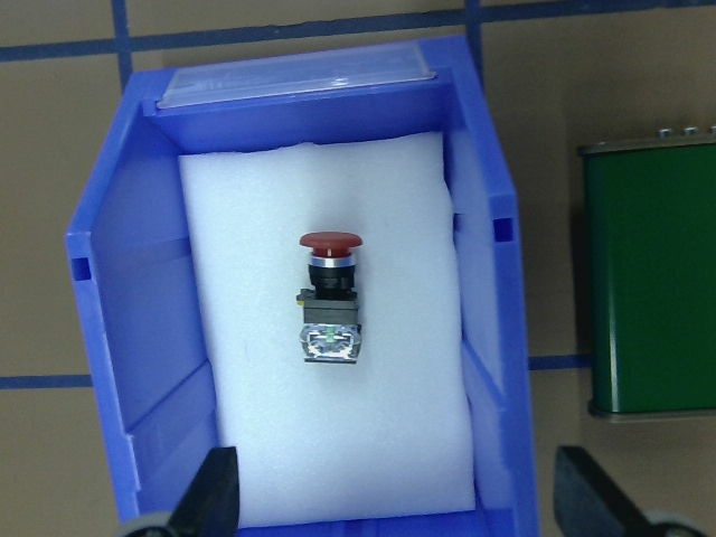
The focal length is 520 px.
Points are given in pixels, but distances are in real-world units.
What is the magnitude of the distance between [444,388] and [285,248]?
0.14 metres

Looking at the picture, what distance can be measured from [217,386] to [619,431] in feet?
0.95

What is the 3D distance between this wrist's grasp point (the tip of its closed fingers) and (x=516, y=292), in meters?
0.10

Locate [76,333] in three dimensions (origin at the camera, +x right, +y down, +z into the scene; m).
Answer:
(-0.212, 0.047, 0.387)

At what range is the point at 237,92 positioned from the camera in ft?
0.97

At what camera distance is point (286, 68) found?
0.983 feet

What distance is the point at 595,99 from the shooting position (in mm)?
346

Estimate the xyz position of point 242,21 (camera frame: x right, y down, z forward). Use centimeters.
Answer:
(-8.0, -16.8, 34.9)

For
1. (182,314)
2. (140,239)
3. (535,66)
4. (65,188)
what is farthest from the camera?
(65,188)

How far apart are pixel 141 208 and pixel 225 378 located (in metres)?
0.13

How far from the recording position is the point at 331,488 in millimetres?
357

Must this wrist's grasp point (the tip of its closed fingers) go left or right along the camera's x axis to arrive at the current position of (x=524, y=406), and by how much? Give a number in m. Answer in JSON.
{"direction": "right", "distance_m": 0.061}

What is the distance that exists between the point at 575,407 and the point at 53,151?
0.42 m

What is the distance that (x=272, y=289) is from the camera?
0.34 m

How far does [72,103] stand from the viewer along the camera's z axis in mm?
362

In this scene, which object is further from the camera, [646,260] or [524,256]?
[524,256]

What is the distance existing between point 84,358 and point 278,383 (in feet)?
0.51

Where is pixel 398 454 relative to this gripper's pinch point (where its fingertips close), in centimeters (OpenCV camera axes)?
(1.3, 6.8, 19.2)

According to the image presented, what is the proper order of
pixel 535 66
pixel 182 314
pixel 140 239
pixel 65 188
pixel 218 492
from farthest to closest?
pixel 65 188 > pixel 535 66 > pixel 182 314 > pixel 140 239 > pixel 218 492

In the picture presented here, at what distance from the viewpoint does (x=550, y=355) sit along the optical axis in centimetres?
37.1

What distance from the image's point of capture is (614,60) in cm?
34.2

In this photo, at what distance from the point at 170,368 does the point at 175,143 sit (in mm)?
139

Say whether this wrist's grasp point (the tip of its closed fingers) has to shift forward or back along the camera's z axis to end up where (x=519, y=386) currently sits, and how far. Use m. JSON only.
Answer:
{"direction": "forward", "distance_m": 0.071}

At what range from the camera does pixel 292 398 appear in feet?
1.15

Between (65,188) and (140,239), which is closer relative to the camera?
(140,239)

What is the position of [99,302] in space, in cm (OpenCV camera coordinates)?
(-12.1, 1.5, 23.9)

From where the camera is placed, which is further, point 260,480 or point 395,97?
point 260,480
